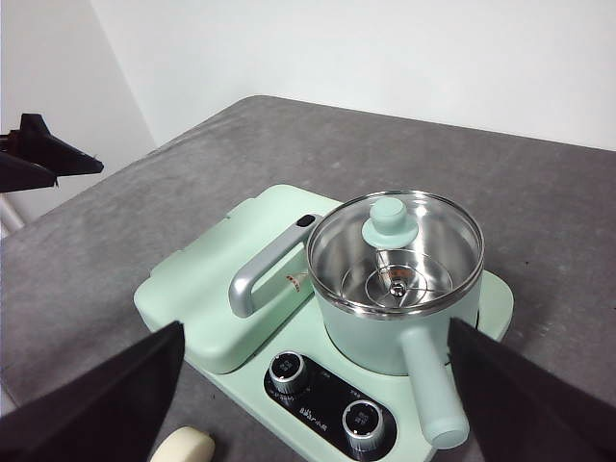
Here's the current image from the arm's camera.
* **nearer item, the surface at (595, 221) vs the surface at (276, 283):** surface at (276, 283)
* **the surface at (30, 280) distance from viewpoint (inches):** 27
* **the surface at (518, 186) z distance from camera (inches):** 25
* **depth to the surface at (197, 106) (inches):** 53
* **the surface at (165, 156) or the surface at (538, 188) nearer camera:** surface at (538, 188)
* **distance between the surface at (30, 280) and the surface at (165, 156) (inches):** 15
